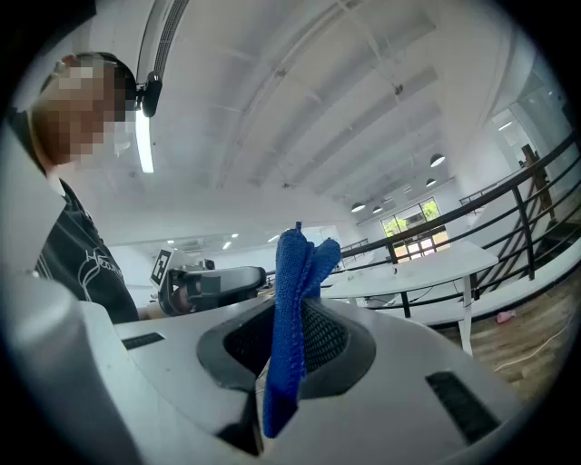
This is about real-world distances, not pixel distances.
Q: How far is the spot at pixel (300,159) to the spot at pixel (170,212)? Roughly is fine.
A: 386cm
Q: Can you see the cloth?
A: yes
